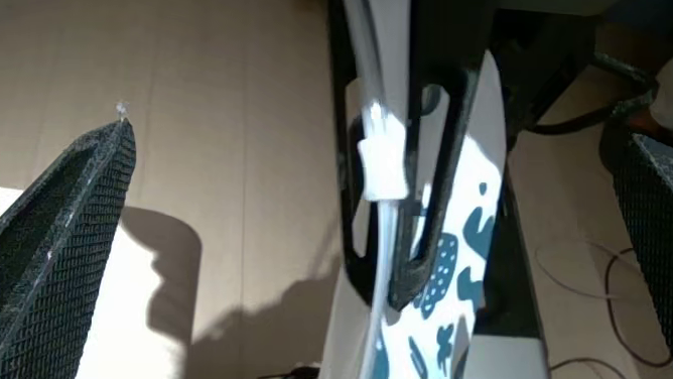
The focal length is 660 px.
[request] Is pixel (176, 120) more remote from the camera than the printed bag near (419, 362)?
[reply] Yep.
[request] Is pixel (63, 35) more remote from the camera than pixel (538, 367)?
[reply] Yep.
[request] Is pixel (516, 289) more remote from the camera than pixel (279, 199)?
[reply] Nope.
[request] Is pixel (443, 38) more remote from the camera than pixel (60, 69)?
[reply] Nope.
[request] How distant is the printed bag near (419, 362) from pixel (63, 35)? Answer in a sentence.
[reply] The segment joining pixel (63, 35) and the printed bag near (419, 362) has a length of 1362 millimeters.
